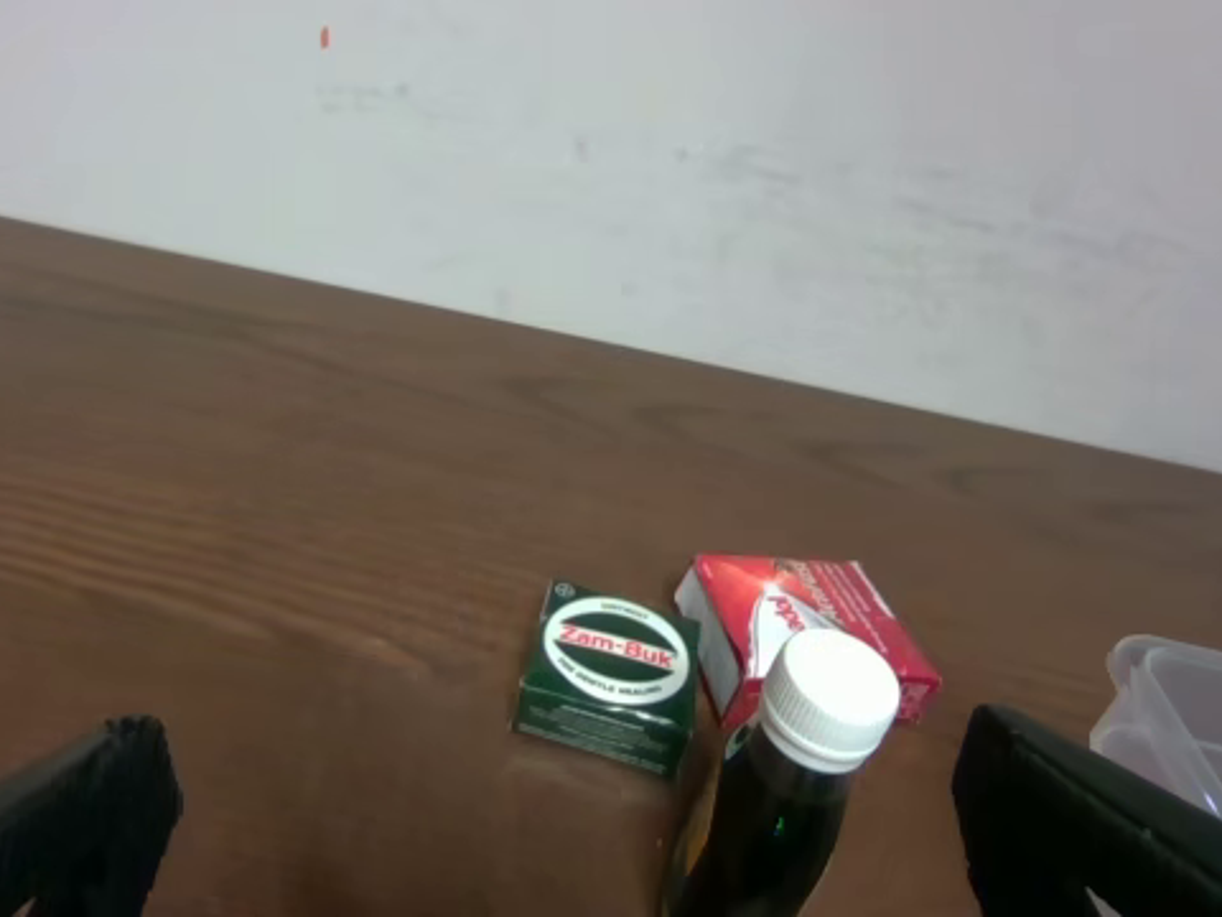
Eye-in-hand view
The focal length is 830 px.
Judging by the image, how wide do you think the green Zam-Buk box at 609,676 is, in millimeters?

~60 millimetres.

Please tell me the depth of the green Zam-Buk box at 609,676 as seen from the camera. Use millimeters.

~297 millimetres.

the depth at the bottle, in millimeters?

~204 millimetres.

